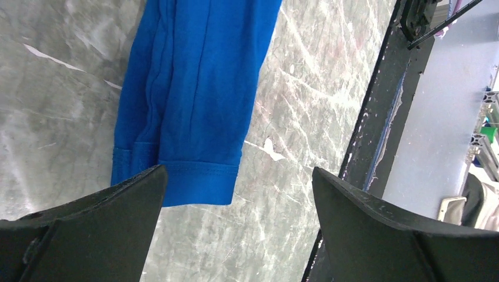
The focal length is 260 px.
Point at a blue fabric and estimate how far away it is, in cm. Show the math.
Pixel: (200, 47)
Edges: (125, 79), (251, 110)
Size in pixels = sqrt((251 - 125)**2 + (110 - 79)**2) = 130 px
Physical size ~ 8.8 cm
Distance from the camera = focal length * physical size / size in pixels = 260 * 8.8 / 130 = 17.6 cm
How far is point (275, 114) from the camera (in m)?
0.247
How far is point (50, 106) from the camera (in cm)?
14.7
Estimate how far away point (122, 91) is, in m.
0.161
